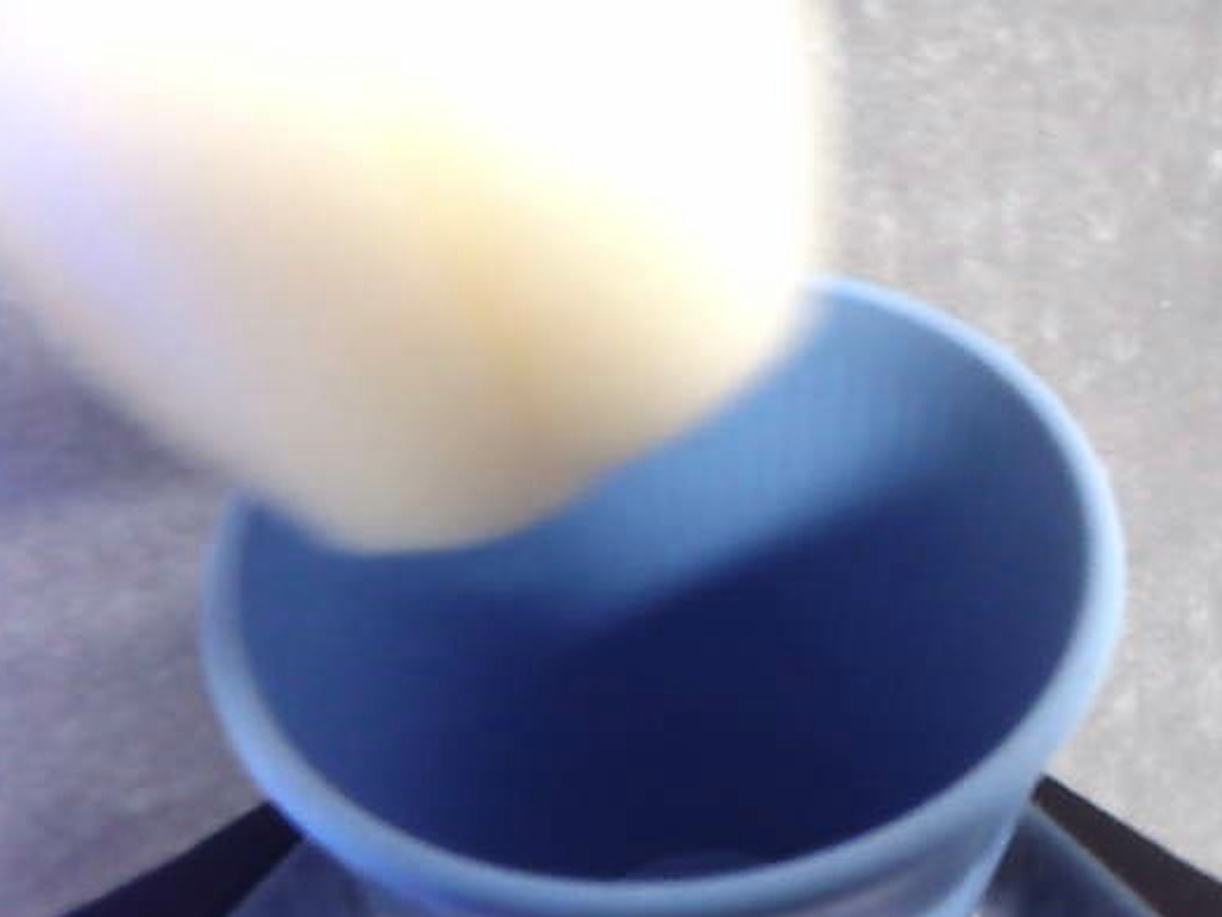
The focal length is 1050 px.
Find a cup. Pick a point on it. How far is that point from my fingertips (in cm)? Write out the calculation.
Where the fingertips would meet: pixel (681, 763), depth ≈ 13.4 cm
Cup: pixel (676, 761), depth ≈ 16.1 cm
Forward = object depth − fingertip depth = 16.1 − 13.4 = 2.7 cm
Right of the fingertips ≈ -0.1 cm
Down from the fingertips ≈ 0.5 cm
Total distance = √(forward² + right² + down²) = √(2.7² + (-0.1)² + 0.5²) = 2.7 cm
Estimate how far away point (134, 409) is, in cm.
14.0
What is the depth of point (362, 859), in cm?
7.0
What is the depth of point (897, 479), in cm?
11.4
